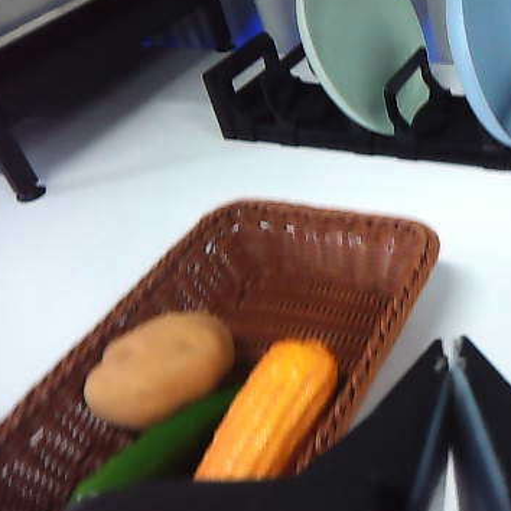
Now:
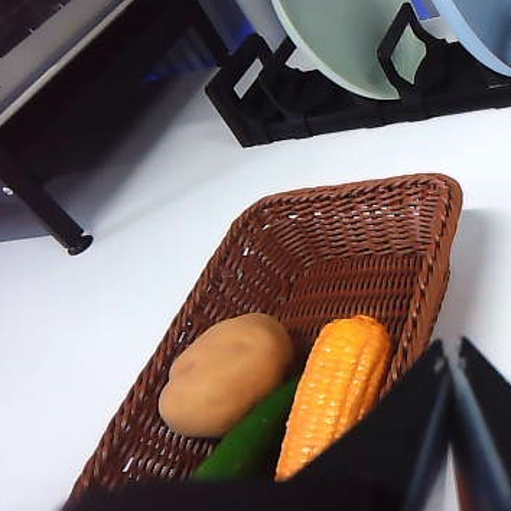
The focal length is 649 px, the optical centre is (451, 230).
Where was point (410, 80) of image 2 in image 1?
[408, 120]
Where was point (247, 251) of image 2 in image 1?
[210, 248]
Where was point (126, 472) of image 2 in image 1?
[32, 446]
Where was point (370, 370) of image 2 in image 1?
[311, 401]
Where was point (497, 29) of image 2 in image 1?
[503, 96]
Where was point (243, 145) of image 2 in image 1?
[225, 136]
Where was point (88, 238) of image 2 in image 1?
[41, 189]
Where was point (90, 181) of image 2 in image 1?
[56, 130]
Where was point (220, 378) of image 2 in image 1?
[156, 374]
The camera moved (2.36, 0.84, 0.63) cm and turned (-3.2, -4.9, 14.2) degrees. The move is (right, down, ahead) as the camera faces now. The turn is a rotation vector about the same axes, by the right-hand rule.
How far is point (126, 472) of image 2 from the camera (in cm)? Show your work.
Same point in image 1: (32, 446)
Lens distortion: small
With the camera's turn undone = (32, 446) rotated by (3.2, 4.9, -14.2) degrees = (169, 481)
Parallax in x = 169 − 126 = 43 px
Pixels from centre = 169 − 451 = -282 px
Depth = (focal length × move right − pixels from centre × move ahead) ÷ parallax = (649 × 2.36 − (-282) × 0.63) ÷ 43 = (1531.64 − (-177.66)) ÷ 43 = 1709.3 ÷ 43 = 39.8 cm
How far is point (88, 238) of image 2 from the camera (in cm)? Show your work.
Same point in image 1: (41, 189)
Lens distortion: small
With the camera's turn undone = (41, 189) rotated by (3.2, 4.9, -14.2) degrees = (112, 246)
Parallax in x = 112 − 88 = 24 px
Pixels from centre = 112 − 451 = -339 px
Depth = (focal length × move right − pixels from centre × move ahead) ÷ parallax = (649 × 2.36 − (-339) × 0.63) ÷ 24 = (1531.64 − (-213.57)) ÷ 24 = 1745.21 ÷ 24 = 72.7 cm
